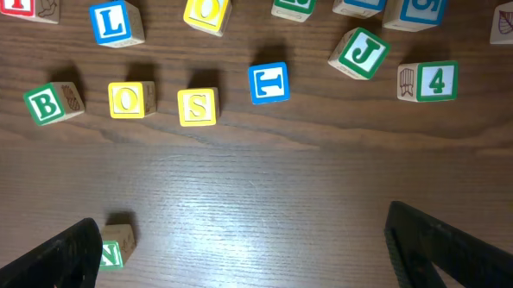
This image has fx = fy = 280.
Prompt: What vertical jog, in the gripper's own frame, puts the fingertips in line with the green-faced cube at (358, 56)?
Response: 3.5 cm up

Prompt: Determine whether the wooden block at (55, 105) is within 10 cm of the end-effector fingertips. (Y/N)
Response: N

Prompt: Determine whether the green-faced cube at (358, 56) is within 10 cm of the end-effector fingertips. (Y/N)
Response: N

